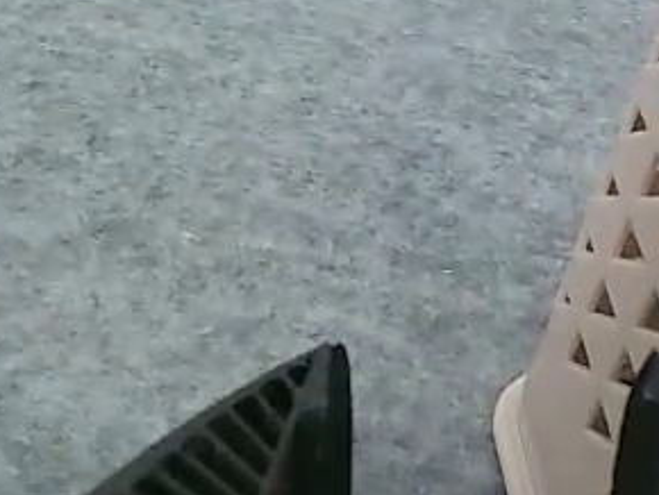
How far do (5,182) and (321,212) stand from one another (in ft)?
0.239

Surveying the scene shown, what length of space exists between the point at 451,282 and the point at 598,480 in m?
0.073

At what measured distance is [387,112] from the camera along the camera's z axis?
0.268 metres

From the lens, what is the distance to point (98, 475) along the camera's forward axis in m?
0.202

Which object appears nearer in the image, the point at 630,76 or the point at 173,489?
the point at 173,489

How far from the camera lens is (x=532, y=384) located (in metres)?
0.205

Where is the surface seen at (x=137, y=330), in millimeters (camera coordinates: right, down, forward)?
(-40, 17, 222)

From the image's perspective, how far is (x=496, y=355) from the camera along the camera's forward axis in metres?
0.226

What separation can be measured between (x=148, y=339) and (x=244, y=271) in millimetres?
26

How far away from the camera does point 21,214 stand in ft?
0.779

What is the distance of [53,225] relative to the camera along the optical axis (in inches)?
9.28

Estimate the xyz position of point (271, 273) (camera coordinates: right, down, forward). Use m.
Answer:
(-0.013, 0.006, 0.234)

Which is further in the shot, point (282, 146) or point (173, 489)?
point (282, 146)

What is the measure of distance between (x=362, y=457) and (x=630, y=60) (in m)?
0.149

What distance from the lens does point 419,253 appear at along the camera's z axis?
0.241 meters

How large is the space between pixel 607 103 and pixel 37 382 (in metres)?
0.164

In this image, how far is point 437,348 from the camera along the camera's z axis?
22.6cm

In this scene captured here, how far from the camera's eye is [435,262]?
240 millimetres

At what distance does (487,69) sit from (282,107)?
0.198 ft

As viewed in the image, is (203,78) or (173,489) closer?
(173,489)

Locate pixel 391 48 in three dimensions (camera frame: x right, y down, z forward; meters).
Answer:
(0.017, -0.055, 0.283)
